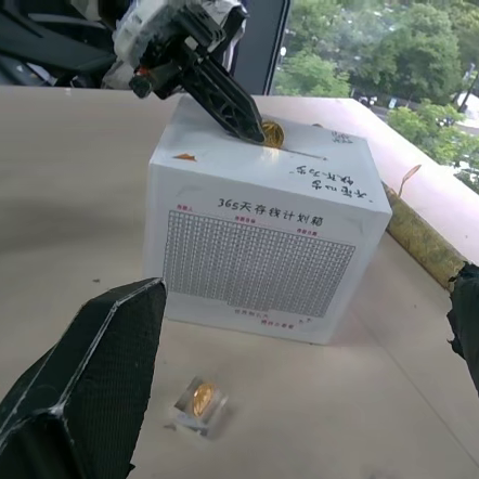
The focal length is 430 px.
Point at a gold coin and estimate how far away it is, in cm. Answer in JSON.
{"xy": [203, 395], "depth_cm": 30.3}
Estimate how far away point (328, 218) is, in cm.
30.1
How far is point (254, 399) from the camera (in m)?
0.32
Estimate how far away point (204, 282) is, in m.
0.34
